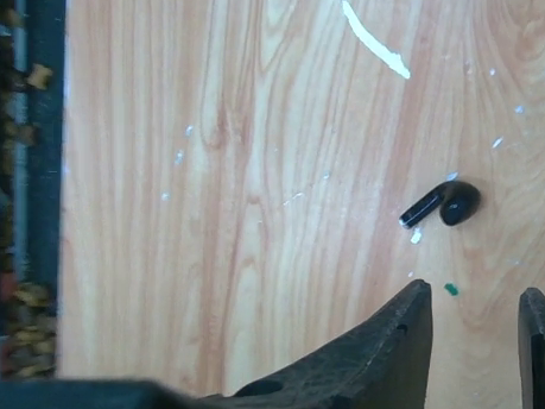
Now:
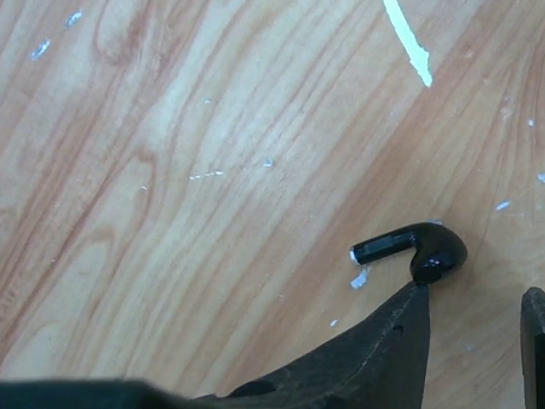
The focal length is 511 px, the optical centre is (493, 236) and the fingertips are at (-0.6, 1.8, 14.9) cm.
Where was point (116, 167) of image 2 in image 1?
[240, 213]
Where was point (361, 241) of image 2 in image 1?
[406, 208]
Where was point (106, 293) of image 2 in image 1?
[263, 299]
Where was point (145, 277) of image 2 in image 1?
[281, 281]
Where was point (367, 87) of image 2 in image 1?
[369, 96]
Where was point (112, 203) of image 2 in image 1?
[246, 238]
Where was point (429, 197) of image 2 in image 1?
[441, 157]
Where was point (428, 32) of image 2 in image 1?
[393, 41]
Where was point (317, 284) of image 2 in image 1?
[389, 249]
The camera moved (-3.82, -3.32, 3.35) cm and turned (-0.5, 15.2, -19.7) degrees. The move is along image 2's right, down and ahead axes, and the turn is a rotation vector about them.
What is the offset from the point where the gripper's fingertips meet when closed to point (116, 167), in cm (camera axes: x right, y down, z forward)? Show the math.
In image 1: (240, 213)
Lens distortion: small
With the camera's turn undone = (240, 213) rotated by (0.5, -15.2, 19.7) degrees = (73, 78)
Parallax in y = 78 - 167 = -89 px
Pixels from centre = 78 - 236 = -158 px
Depth = (focal length · move down - pixels from centre · move ahead) / parallax = (511 · (-3.32) - (-158) · 3.35) / (-89) = (-1696.52 - (-529.3)) / (-89) = -1167.22 / (-89) = 13.1 cm
Right of the camera = (x - centre x) · depth / focal length = (116 - 493) · 13.1 / 511 = -9.7 cm
Down from the camera = (y - centre y) · depth / focal length = (167 - 236) · 13.1 / 511 = -1.8 cm
Offset = (right, down, depth) - fingertips = (-9.7, -1.8, 13.1) - (-0.6, 1.8, 14.9) = (-9.1, -3.6, -1.8) cm
Is that point where the fingertips would close? no
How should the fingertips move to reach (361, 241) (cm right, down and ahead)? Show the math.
In image 1: (406, 208)
Lens distortion: small
With the camera's turn undone = (406, 208) rotated by (0.5, -15.2, 19.7) degrees = (276, 147)
Parallax in y = 147 - 241 = -94 px
Pixels from centre = 147 - 236 = -89 px
Depth = (focal length · move down - pixels from centre · move ahead) / parallax = (511 · (-3.32) - (-89) · 3.35) / (-94) = (-1696.52 - (-298.15)) / (-94) = -1398.37 / (-94) = 14.9 cm
Right of the camera = (x - centre x) · depth / focal length = (361 - 493) · 14.9 / 511 = -3.8 cm
Down from the camera = (y - centre y) · depth / focal length = (241 - 236) · 14.9 / 511 = 0.1 cm
Offset = (right, down, depth) - fingertips = (-3.8, 0.1, 14.9) - (-0.6, 1.8, 14.9) = (-3.2, -1.7, 0.0) cm
Is that point where the fingertips would close? maybe
